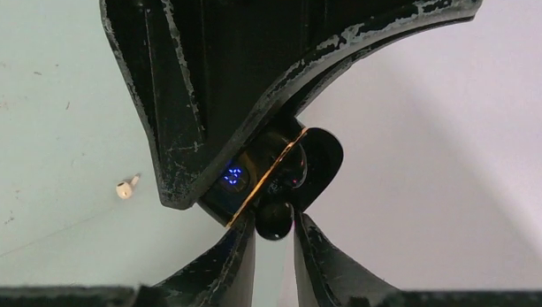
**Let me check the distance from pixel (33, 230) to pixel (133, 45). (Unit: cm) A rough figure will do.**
30 cm.

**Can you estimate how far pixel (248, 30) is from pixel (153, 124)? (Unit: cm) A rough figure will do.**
5 cm.

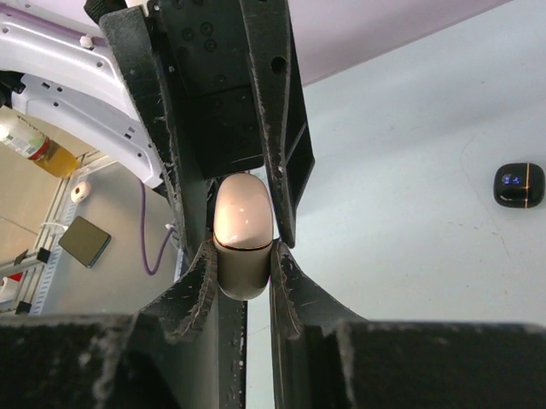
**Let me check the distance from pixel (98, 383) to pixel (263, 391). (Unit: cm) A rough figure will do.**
4 cm.

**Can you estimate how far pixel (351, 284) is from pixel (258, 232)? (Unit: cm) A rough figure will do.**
35 cm.

